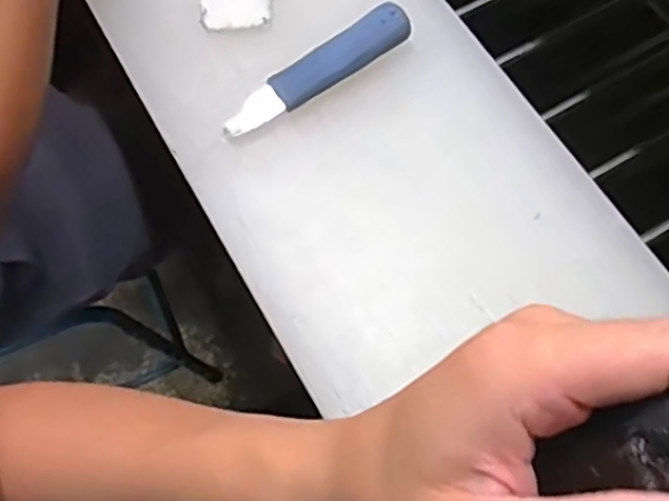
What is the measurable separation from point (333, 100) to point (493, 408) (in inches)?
14.86

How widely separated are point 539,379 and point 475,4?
517 millimetres

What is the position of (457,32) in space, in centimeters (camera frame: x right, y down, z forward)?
(9.9, -17.5, 57.4)

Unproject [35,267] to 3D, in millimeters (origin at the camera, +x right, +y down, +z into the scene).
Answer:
(-266, 15, 659)

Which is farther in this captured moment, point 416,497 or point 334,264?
point 334,264

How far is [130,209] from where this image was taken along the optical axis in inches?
29.30

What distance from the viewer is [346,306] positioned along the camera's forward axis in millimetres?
476

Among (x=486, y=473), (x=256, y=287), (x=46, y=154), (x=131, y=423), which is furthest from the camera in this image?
(x=46, y=154)

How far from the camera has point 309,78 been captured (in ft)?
1.725

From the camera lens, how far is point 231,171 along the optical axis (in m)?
0.514

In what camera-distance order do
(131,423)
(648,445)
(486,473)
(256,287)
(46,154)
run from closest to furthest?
1. (648,445)
2. (486,473)
3. (131,423)
4. (256,287)
5. (46,154)

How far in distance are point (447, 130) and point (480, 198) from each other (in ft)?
0.197

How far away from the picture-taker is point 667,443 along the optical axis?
0.561 feet

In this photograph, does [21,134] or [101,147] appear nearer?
[21,134]

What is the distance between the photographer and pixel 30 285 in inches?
26.41

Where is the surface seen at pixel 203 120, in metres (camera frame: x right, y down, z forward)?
(-0.093, -0.092, 0.521)

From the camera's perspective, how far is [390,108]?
1.742ft

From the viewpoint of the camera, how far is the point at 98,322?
92.3cm

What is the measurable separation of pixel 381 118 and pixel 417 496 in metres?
0.365

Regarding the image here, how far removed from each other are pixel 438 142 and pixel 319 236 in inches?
4.46

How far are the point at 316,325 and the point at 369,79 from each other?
7.58 inches

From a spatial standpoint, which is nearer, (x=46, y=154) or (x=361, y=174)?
(x=361, y=174)

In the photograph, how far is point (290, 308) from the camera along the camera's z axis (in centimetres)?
47.3
